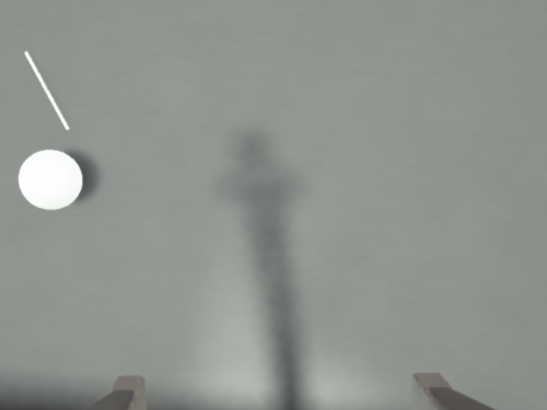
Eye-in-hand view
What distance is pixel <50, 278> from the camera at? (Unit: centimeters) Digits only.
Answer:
47.6
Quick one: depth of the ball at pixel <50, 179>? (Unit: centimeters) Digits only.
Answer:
41.0
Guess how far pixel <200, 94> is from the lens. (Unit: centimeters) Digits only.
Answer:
46.1
